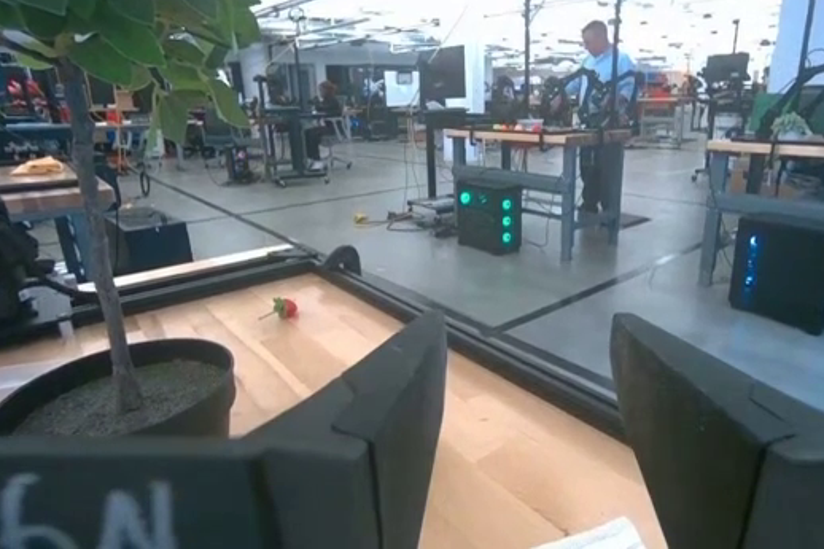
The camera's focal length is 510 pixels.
what is distance of the potted plant near (136, 31) to the camera
Give it in mm.
211 millimeters
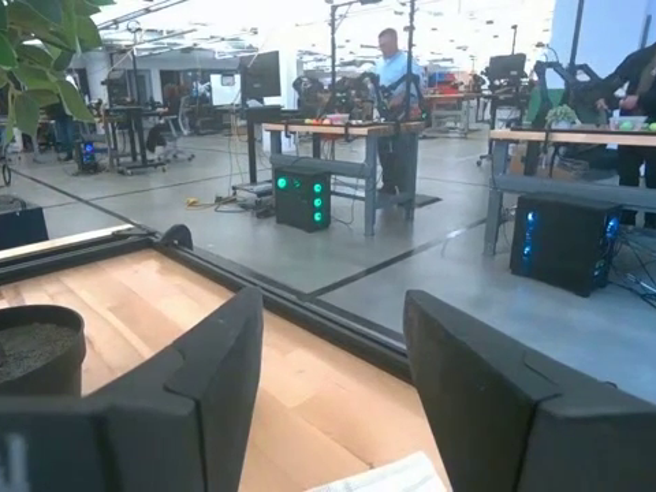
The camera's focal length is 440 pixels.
what is distance of the black pot near (52, 380) to the camera
Give it in mm.
300 millimeters
